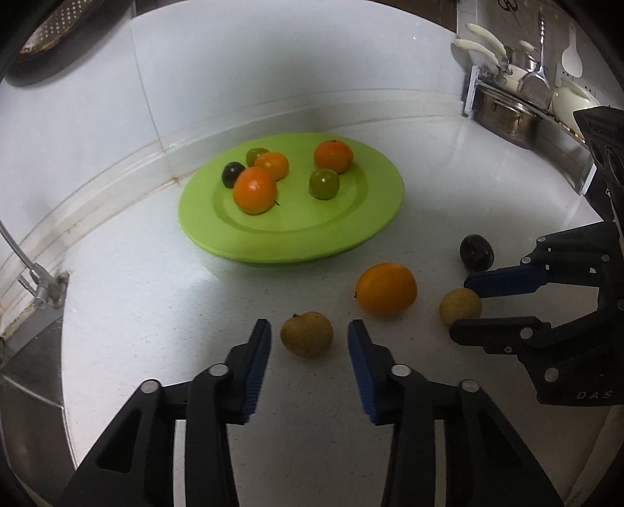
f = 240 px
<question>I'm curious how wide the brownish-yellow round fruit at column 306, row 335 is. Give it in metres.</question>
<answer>Roughly 0.027 m.</answer>
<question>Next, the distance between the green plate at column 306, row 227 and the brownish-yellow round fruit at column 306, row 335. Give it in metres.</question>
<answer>Roughly 0.096 m.</answer>
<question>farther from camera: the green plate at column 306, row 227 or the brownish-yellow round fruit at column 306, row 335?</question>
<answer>The green plate.</answer>
